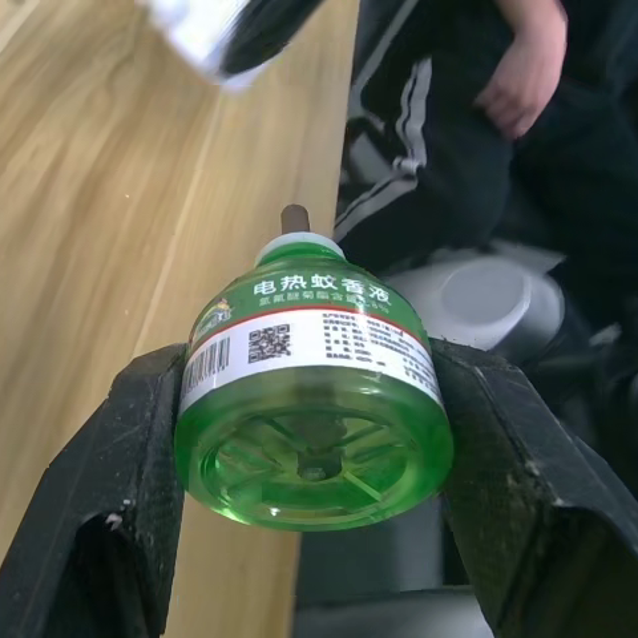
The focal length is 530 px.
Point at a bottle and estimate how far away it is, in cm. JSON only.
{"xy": [313, 425], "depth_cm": 7.2}
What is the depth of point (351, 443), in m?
0.07
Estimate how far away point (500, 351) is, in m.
0.36
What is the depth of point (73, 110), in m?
0.31
